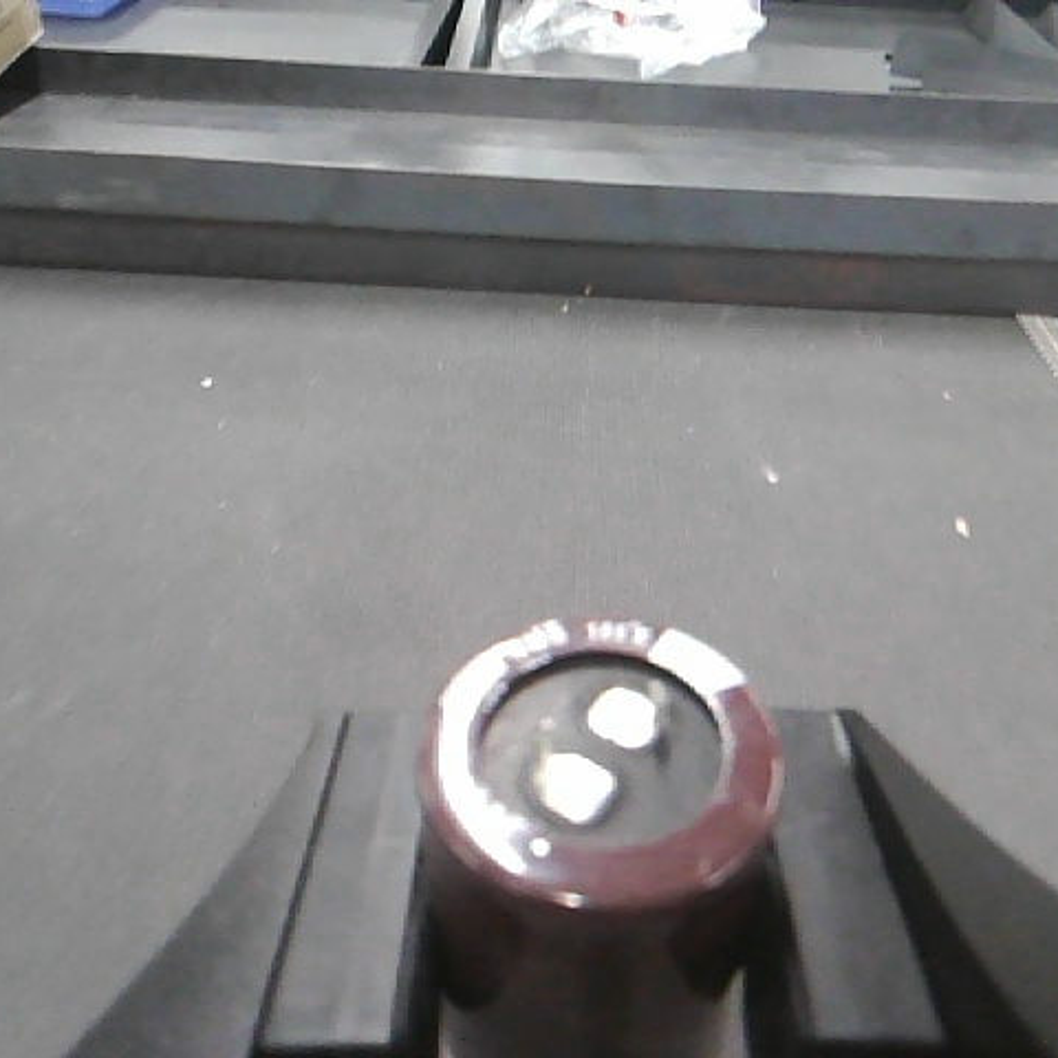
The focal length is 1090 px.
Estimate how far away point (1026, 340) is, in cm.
71.2
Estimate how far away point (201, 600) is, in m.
0.48
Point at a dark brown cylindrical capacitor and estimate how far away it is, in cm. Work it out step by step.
Position in the image: (600, 770)
Opposite edges: (424, 838), (768, 838)
Size in the image = 768 - 424 = 344 px
True size ~ 2.8 cm
Depth = focal length * true size / size in the image = 1090 * 2.8 / 344 = 8.9 cm
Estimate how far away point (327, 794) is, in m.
0.10
